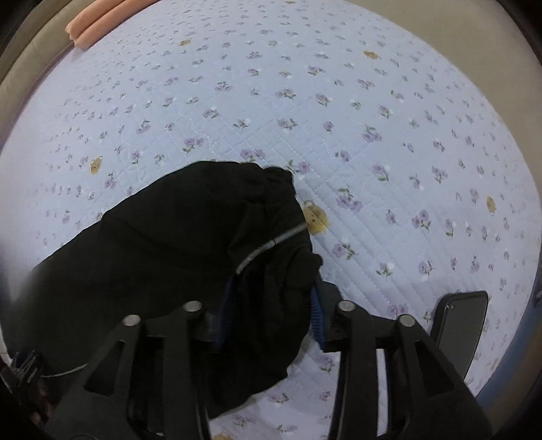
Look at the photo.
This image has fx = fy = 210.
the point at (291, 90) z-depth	18.1 centimetres
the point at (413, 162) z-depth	15.5 centimetres
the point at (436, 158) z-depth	15.5 centimetres
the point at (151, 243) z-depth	12.5 centimetres
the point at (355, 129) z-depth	16.6 centimetres
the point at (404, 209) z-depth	14.6 centimetres
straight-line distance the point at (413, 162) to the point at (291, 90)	13.9 centimetres
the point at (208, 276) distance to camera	13.1 centimetres
